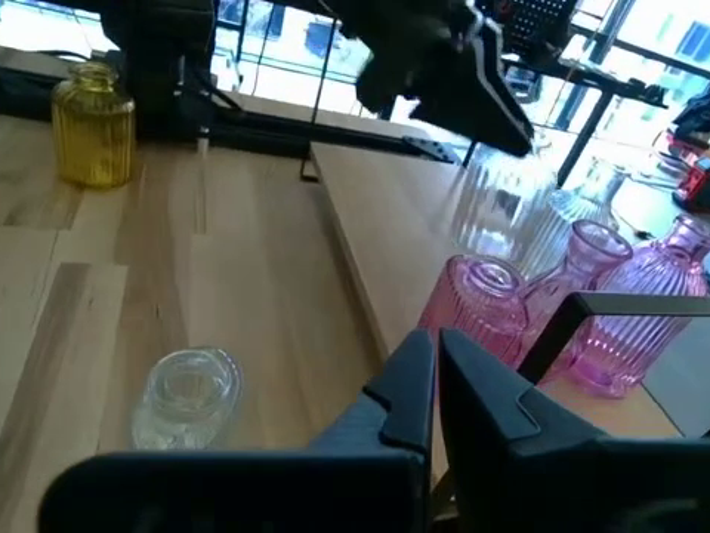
**Question:** How much length does the amber vase at (92,111) have?
a. 314 mm
b. 101 mm
c. 552 mm
d. 178 mm
**Answer:** b.

**Question:** Which one is closer to the lens, the amber vase at (92,111) or the pink vase at (621,345), in this image?
a. the amber vase
b. the pink vase
**Answer:** b.

